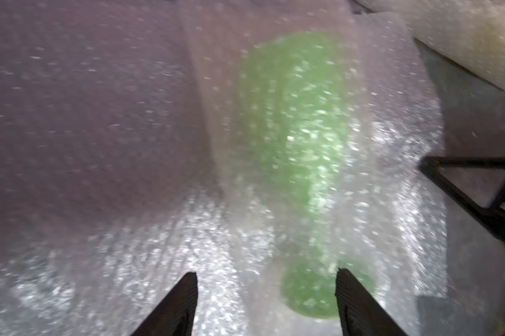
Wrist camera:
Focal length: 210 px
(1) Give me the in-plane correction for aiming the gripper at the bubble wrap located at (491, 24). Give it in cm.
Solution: 24.6cm to the right and 11.4cm up to line up with the bubble wrap located at (491, 24).
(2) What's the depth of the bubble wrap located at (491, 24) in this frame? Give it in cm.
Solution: About 22.6cm from the camera.
